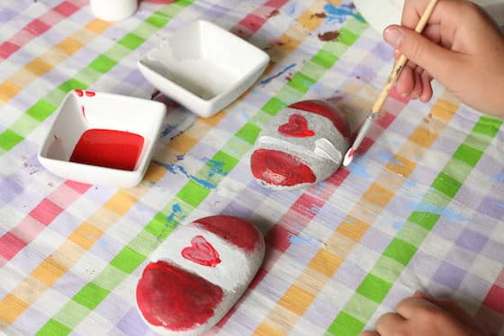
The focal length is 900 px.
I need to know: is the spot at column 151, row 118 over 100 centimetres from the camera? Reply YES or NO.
NO
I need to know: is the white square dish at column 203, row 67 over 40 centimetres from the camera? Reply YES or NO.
YES
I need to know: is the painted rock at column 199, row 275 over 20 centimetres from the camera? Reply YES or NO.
YES
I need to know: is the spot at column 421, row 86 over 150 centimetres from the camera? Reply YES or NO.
NO
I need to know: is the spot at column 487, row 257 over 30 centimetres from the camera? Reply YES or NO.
YES
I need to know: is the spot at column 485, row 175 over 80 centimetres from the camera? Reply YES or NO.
NO
